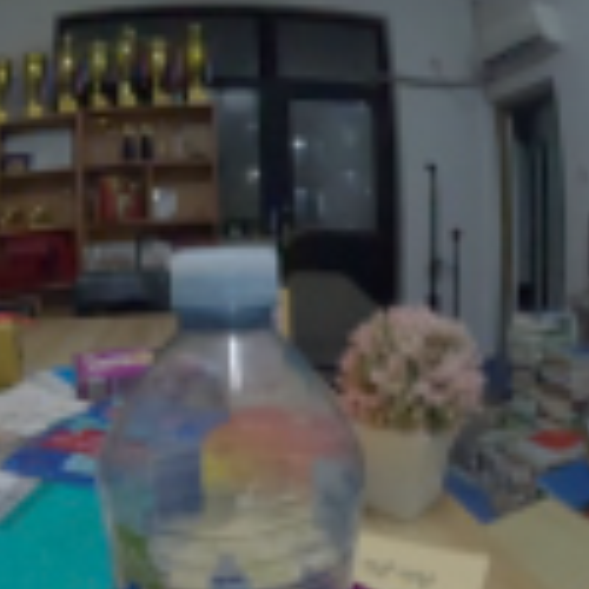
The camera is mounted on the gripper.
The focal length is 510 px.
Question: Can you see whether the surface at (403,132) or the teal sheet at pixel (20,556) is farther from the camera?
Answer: The surface at (403,132).

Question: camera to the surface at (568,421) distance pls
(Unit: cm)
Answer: 181.0 cm.

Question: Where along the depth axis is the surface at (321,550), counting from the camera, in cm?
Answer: 10.8 cm.

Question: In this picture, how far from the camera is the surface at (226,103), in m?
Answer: 3.358 m.

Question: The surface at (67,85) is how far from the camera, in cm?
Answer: 288.4 cm.

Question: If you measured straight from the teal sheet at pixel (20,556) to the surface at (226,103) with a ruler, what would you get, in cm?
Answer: 343.7 cm.

